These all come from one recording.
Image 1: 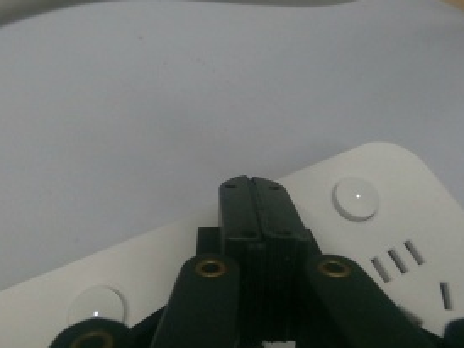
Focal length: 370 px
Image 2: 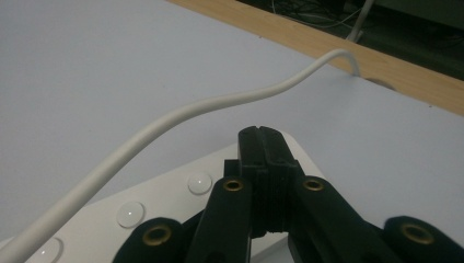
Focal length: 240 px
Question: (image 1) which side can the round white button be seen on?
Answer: right

